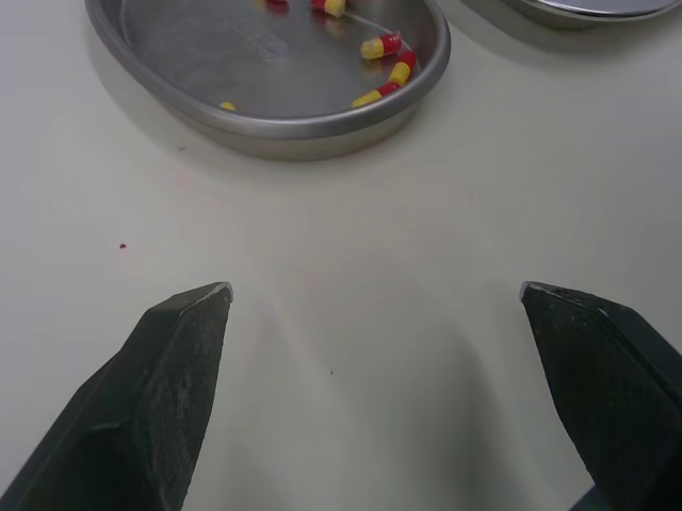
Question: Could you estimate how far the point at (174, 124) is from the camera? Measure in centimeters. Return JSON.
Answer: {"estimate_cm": 16.3}

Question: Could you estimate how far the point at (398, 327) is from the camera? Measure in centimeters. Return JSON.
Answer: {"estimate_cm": 12.8}

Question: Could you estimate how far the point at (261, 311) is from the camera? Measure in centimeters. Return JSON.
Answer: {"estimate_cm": 12.9}

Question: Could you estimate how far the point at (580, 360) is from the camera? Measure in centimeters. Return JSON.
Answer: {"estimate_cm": 7.9}

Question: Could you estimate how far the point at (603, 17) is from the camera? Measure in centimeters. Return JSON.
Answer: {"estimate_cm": 16.4}

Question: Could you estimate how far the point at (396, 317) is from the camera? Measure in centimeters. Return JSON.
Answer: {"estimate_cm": 13.0}

